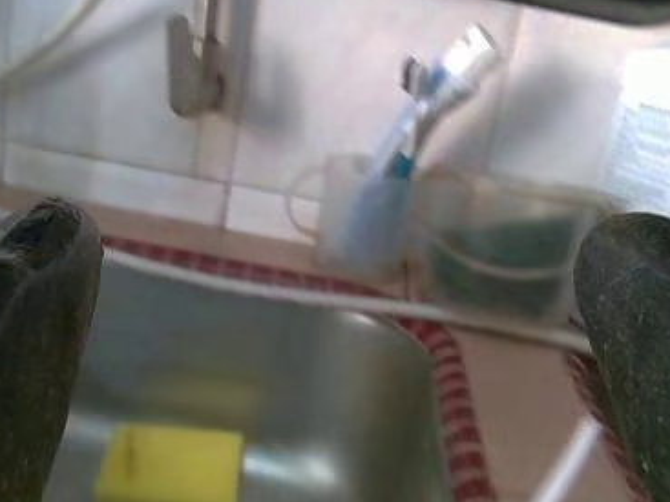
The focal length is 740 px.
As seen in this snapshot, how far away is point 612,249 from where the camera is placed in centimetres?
9.7

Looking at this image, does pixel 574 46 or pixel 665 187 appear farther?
pixel 574 46

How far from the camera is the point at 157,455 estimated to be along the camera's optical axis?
513 mm

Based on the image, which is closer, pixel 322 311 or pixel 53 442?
pixel 53 442

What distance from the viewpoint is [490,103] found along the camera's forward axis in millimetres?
549

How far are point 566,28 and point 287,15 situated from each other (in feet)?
0.661

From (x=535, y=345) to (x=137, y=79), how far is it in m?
0.348

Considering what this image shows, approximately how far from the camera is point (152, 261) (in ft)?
1.663

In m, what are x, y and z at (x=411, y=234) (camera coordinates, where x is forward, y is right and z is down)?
(0.528, 0.054, -0.012)

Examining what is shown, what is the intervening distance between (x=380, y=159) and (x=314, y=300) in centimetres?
10.6

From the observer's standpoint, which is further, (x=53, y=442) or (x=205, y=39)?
(x=205, y=39)

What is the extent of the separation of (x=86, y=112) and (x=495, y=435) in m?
0.390

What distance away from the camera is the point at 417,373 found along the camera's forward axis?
1.517ft

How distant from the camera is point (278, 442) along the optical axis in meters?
0.540

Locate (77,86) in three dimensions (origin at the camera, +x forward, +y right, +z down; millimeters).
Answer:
(559, -203, -130)

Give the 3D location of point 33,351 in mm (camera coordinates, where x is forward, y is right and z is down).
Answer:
(74, -31, 10)

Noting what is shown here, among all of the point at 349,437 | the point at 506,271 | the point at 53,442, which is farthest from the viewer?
the point at 349,437

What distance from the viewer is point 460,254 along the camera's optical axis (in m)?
0.469

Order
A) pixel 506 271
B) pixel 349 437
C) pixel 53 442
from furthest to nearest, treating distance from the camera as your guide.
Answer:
pixel 349 437 > pixel 506 271 > pixel 53 442

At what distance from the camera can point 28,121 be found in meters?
0.570

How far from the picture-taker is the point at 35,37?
0.548m

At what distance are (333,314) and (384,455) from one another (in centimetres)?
9.6

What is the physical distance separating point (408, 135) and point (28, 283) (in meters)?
0.429
